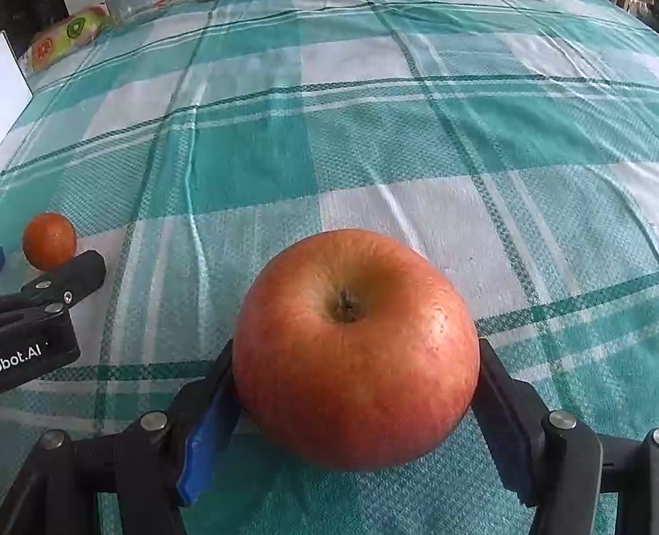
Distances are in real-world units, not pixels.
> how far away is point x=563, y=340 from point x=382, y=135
13.9 cm.
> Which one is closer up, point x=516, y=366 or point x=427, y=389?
Point x=427, y=389.
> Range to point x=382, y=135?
19.6 cm.
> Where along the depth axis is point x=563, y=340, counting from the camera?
12.4 cm.
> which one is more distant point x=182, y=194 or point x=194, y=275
Point x=182, y=194.
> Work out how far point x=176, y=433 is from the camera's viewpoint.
7.2 cm.
